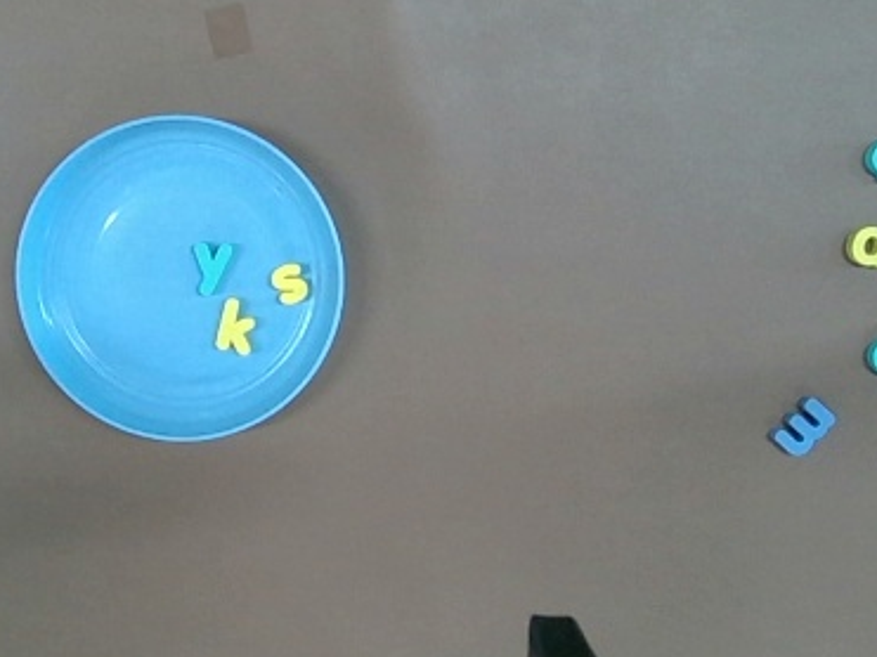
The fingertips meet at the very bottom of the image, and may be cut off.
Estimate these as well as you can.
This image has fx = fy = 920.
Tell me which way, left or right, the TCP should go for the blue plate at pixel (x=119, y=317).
Left
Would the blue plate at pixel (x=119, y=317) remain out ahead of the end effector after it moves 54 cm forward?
No
